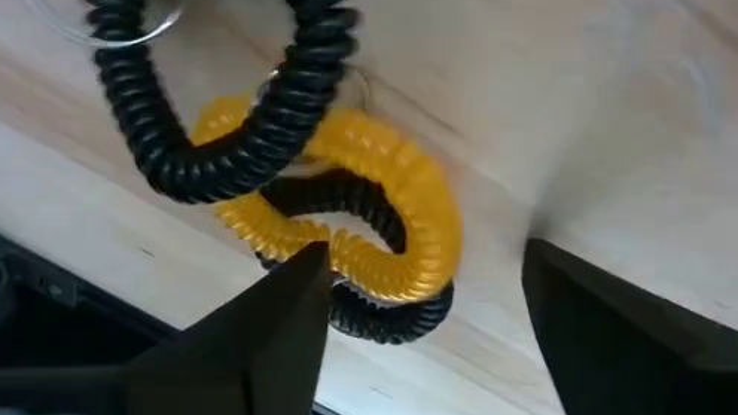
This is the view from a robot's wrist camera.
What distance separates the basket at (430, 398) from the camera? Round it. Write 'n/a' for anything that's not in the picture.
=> n/a
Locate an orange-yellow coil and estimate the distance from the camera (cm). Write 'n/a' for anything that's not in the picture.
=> (430, 216), 9 cm
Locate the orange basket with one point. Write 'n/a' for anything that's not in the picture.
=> n/a
